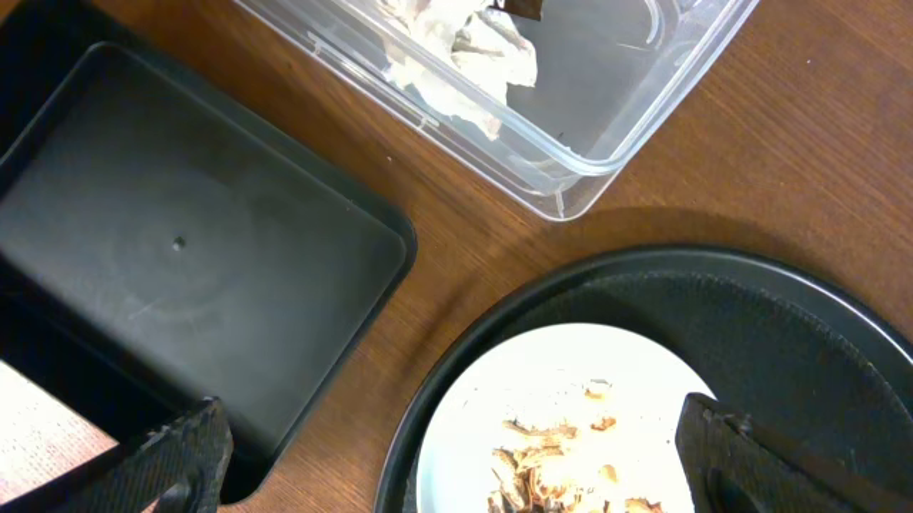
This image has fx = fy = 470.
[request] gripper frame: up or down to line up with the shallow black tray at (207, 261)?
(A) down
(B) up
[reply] (A)
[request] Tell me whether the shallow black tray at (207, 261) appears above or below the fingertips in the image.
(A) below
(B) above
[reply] (B)
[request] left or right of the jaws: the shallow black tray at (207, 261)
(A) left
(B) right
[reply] (A)
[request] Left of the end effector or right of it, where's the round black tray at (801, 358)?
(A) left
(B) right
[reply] (B)
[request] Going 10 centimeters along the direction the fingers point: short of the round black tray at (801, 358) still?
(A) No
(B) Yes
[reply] (B)
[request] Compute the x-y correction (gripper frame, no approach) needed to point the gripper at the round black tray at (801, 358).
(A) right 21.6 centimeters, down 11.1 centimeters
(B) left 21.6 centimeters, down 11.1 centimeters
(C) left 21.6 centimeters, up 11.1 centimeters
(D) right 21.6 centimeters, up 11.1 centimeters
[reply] (A)
